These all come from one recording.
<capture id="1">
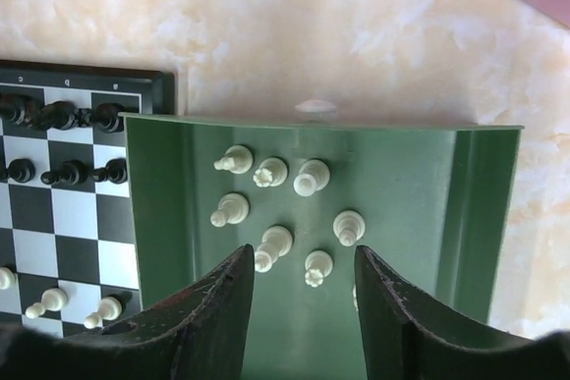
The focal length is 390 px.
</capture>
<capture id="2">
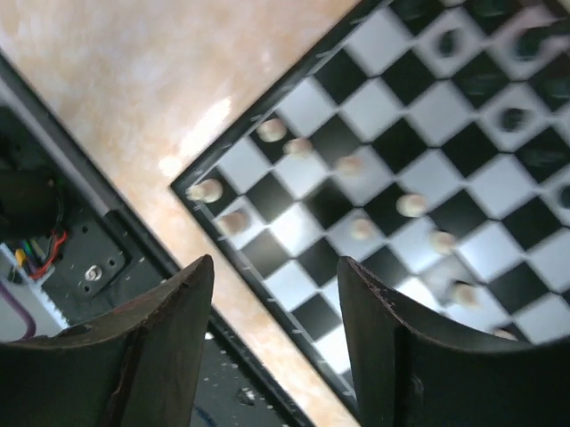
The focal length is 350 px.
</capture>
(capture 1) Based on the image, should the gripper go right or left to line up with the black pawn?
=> left
